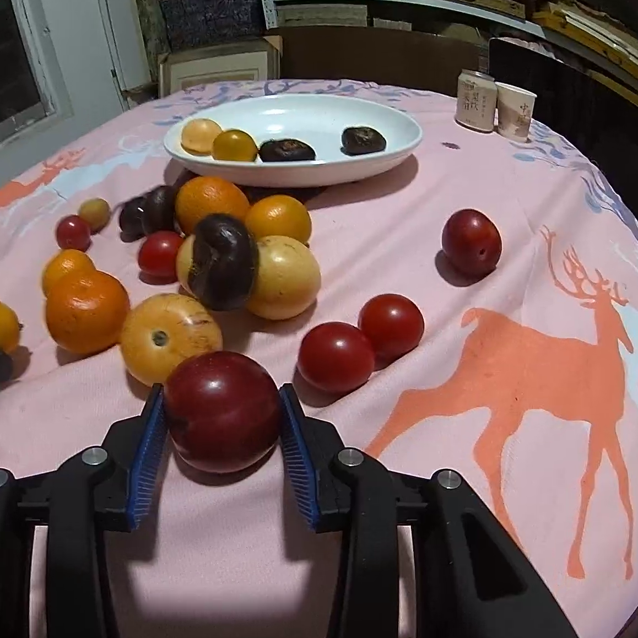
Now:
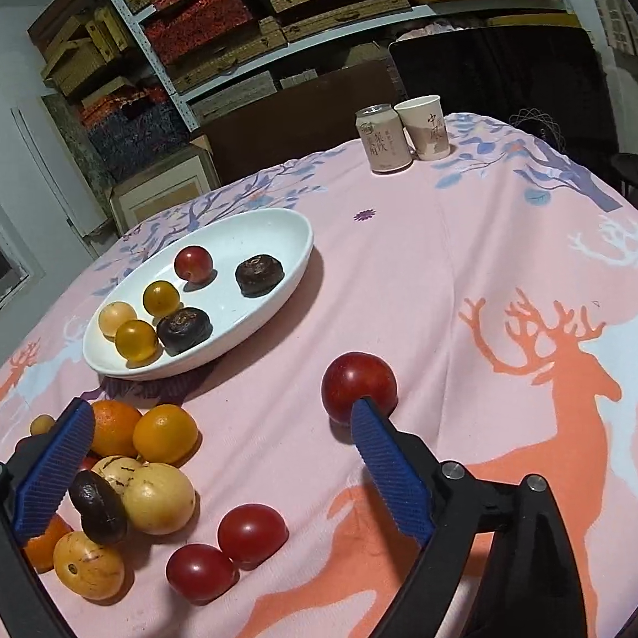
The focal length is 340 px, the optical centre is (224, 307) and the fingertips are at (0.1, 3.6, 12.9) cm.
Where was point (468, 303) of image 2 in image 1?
[545, 228]
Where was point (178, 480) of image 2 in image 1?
[311, 258]
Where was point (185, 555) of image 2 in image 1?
[325, 331]
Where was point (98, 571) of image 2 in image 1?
[204, 339]
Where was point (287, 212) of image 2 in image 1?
[392, 110]
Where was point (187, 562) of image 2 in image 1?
[329, 338]
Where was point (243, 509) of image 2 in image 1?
[388, 296]
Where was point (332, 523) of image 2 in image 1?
[465, 332]
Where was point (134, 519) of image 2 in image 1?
[264, 283]
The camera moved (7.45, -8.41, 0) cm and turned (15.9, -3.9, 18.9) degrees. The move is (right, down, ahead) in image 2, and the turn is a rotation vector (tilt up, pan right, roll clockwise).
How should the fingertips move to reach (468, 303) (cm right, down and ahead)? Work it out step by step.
Match in image 1: (545, 228)
Lens distortion: too large to triangulate
Depth ~ 16.1 cm
Right of the camera ~ 14.3 cm
Down from the camera ~ -0.2 cm
Offset = (right, down, depth) - fingertips = (14.3, -0.2, 16.1) - (0.1, 3.6, 12.9) = (14.2, -3.8, 3.2) cm
Between the fingers? no
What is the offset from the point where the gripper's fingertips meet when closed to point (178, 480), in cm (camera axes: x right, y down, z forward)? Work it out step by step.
Match in image 1: (311, 258)
Lens distortion: too large to triangulate
Depth ~ 15.7 cm
Right of the camera ~ -2.3 cm
Down from the camera ~ 8.9 cm
Offset = (right, down, depth) - fingertips = (-2.3, 8.9, 15.7) - (0.1, 3.6, 12.9) = (-2.4, 5.3, 2.8) cm
Between the fingers? no
